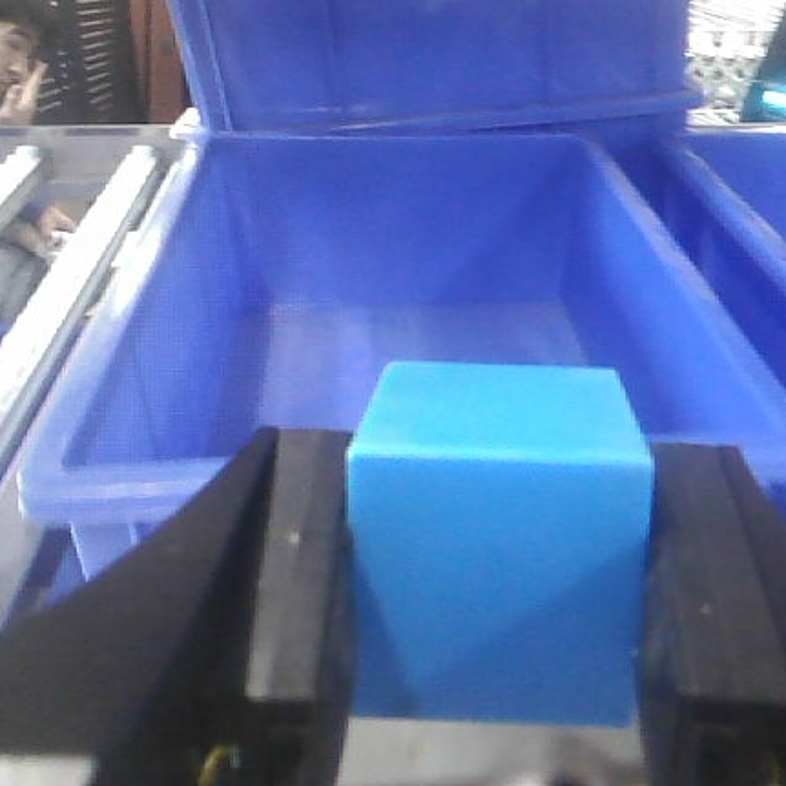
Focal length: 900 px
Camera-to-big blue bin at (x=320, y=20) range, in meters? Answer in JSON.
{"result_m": 0.767}
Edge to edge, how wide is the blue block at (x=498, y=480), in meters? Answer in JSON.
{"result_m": 0.033}
